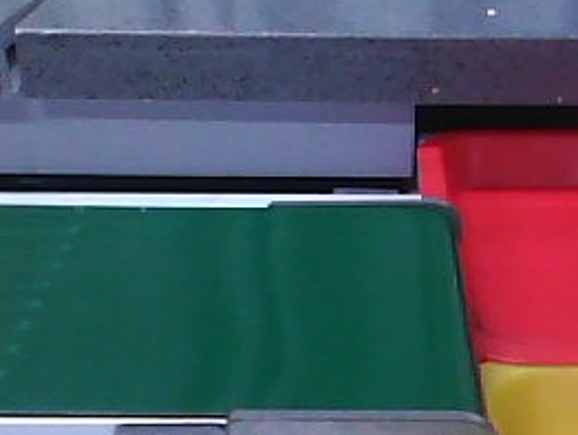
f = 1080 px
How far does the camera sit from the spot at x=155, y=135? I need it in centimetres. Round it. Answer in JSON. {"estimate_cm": 64}
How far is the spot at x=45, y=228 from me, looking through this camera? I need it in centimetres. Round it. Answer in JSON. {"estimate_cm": 44}
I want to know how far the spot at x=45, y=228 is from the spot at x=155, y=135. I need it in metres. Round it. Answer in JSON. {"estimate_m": 0.21}
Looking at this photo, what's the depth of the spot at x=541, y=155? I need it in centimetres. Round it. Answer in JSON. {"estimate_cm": 62}
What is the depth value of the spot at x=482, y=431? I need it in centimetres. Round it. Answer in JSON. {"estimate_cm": 31}
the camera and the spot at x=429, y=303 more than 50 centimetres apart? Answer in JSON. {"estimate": false}
